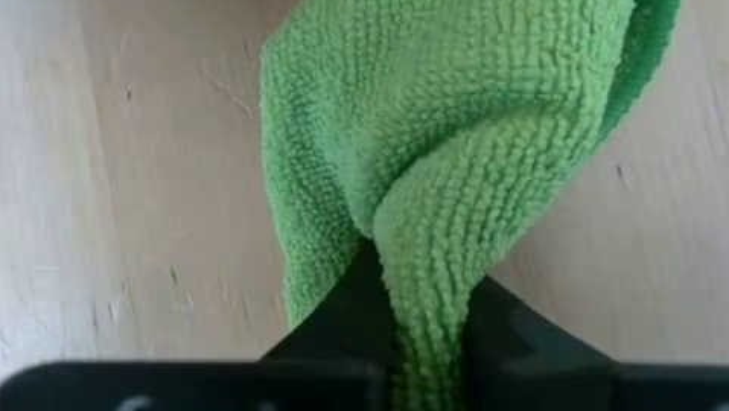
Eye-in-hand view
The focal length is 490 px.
In this image, the spot at pixel (191, 244) is behind the spot at pixel (423, 309) by roughly 0.039m.
The spot at pixel (213, 303) is farther from the camera than the green towel at (432, 254) by 0.037m.
The green towel at (432, 254) and the spot at pixel (423, 309) are 0.008m apart.
The camera depth at the spot at pixel (331, 335) is 0.066m.
The camera is separated from the spot at pixel (510, 166) by 0.077m.
In this image, the depth of the spot at pixel (25, 38) is roughly 0.117m.
The spot at pixel (492, 314) appears at a camera distance of 0.072m.
Between the spot at pixel (191, 244) and the spot at pixel (492, 314), the distance is 0.072m.
